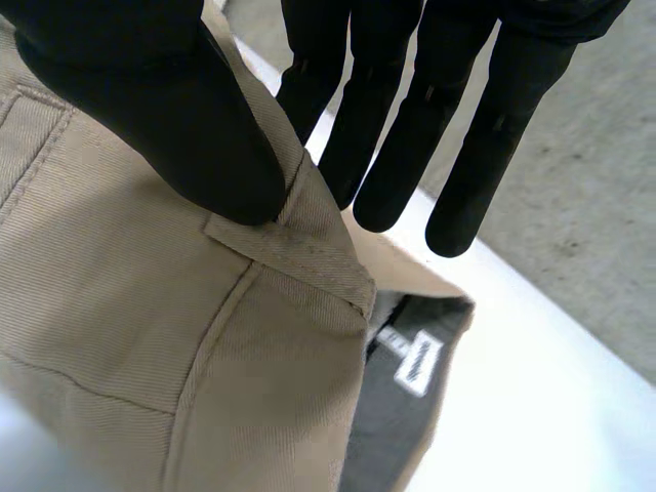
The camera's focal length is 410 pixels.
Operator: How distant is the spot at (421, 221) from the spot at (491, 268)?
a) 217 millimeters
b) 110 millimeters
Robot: b) 110 millimeters
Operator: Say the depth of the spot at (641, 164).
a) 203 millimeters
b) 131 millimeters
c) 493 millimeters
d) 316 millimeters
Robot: c) 493 millimeters
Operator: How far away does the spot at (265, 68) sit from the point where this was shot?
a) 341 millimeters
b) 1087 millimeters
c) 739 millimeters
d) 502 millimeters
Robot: c) 739 millimeters
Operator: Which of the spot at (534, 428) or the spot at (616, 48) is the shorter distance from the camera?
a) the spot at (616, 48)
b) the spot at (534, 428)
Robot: b) the spot at (534, 428)
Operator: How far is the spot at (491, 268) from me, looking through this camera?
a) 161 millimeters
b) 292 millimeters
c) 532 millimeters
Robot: c) 532 millimeters
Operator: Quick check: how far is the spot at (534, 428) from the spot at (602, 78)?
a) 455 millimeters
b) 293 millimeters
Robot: a) 455 millimeters
